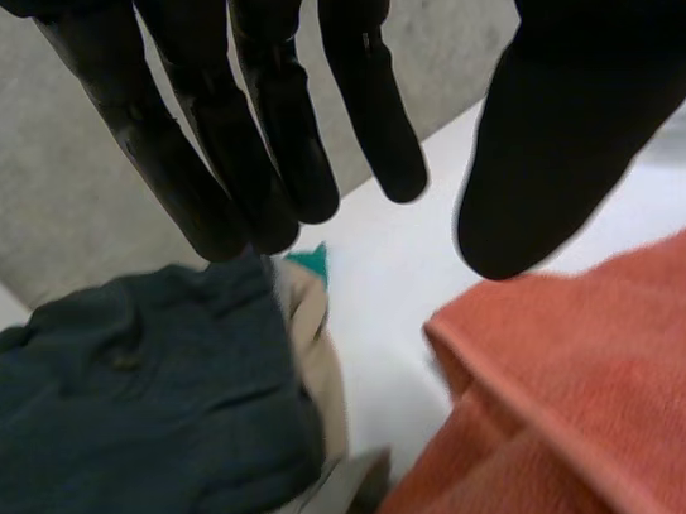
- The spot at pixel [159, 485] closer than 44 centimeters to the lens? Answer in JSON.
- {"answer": true}
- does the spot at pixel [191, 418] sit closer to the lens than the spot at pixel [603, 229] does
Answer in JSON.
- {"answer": true}
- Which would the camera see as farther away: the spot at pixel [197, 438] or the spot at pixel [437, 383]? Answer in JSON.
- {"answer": "spot at pixel [437, 383]"}
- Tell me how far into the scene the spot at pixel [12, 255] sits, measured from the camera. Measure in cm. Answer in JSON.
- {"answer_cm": 67.8}
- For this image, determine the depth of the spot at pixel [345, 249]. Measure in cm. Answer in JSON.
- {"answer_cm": 55.5}
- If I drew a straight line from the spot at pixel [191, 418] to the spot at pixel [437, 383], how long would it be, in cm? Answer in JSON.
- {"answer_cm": 15.3}
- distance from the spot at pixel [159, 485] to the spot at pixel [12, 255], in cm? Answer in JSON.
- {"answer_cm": 59.7}
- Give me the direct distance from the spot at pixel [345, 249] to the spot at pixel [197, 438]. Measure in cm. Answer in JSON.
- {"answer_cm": 33.8}
